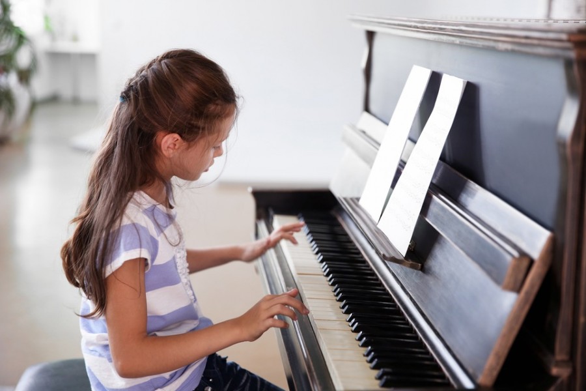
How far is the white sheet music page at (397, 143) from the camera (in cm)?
154.3
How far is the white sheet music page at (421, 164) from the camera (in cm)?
132.4
